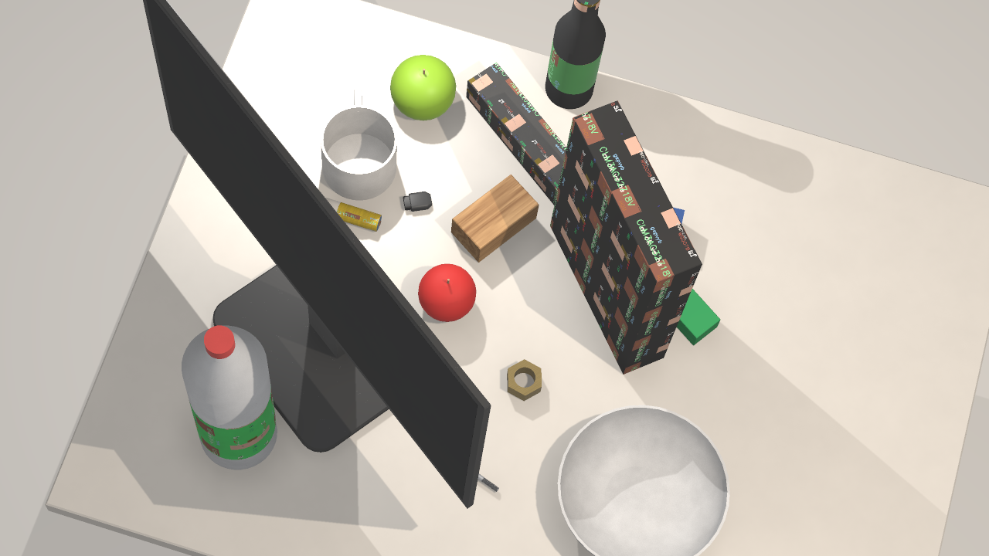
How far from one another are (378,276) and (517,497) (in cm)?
49.4

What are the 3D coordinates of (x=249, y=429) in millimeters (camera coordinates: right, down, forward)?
(-262, 162, 2122)

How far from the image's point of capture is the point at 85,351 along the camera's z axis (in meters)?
3.011

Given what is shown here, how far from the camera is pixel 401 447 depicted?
2.265 m

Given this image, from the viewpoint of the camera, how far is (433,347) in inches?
71.95

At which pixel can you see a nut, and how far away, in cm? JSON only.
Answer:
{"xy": [531, 371], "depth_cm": 229.4}

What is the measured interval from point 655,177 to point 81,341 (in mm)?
1243

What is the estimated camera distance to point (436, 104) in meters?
2.368

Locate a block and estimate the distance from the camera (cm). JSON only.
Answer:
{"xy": [494, 218], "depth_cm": 233.0}

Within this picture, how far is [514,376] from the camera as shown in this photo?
7.548 ft

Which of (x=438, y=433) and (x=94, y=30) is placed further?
(x=94, y=30)

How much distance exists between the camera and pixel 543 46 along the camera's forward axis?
3.250 meters

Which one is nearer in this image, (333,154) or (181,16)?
(333,154)

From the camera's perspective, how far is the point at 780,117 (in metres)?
3.227

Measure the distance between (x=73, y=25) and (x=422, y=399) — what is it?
57.71 inches

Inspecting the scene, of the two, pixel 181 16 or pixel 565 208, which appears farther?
pixel 181 16

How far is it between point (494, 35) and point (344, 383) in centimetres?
111.7

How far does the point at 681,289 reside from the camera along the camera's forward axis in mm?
2104

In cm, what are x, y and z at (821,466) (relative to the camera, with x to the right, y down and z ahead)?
(37.7, 21.7, 228.5)
